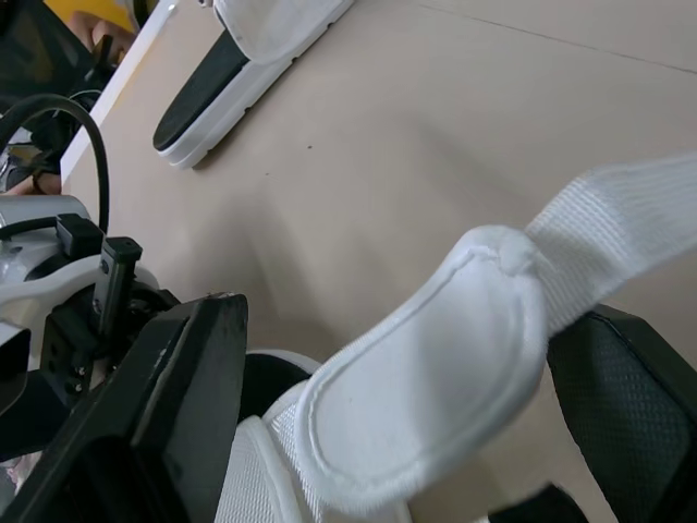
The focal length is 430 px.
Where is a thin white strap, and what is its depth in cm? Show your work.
Location: (623, 218)
Endpoints: (582, 177), (641, 273)
Span in pixels = √((641 - 582)² + (273 - 177)²) = 113 px
Actual span ≈ 2.0 cm
Distance = focal length × actual span / span in pixels = 430 × 2.0 / 113 = 7.6 cm
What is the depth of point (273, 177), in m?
0.27
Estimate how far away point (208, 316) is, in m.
0.08
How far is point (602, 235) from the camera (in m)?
0.07
